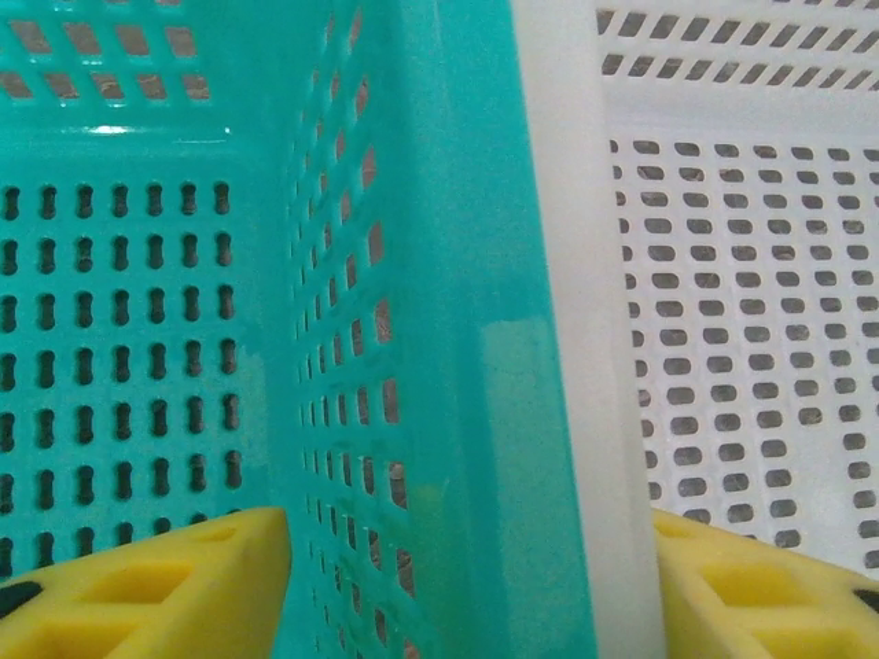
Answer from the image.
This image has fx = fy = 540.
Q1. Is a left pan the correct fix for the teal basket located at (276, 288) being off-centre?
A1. yes

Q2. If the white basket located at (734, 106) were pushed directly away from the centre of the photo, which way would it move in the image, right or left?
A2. right

